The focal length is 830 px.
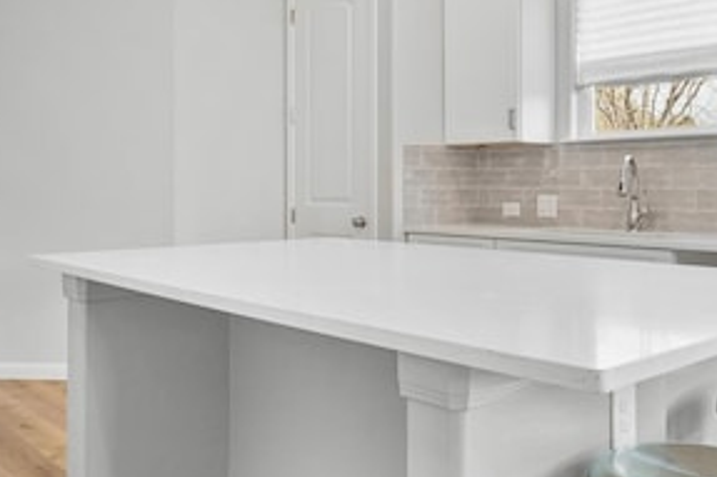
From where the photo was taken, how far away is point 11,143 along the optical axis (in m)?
4.55

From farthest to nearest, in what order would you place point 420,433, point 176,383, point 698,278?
point 176,383
point 698,278
point 420,433

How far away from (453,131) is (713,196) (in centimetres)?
131

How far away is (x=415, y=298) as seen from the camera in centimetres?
160

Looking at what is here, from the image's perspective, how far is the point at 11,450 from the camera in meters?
3.40

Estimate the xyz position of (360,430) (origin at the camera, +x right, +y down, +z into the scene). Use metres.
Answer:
(0.01, 0.47, 2.09)

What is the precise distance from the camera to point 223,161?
185 inches

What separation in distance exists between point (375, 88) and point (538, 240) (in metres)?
1.18

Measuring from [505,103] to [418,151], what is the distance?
527 millimetres

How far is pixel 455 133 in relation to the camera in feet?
14.1

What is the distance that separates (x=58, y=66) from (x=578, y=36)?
2.78 m

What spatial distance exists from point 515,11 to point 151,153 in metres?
2.08

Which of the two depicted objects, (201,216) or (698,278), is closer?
(698,278)

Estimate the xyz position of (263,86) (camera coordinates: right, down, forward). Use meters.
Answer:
(-0.55, -0.89, 4.81)

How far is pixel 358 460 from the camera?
2.11 meters

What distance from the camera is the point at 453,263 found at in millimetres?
2256

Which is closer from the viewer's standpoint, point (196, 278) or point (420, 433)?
point (420, 433)

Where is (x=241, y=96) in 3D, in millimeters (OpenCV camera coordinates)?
(-671, -820, 4736)

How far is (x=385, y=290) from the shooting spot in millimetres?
1706

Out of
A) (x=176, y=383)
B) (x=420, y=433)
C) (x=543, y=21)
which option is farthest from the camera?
(x=543, y=21)

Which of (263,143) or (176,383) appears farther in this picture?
(263,143)

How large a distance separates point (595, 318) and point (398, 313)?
12.7 inches

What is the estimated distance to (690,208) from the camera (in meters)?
3.70
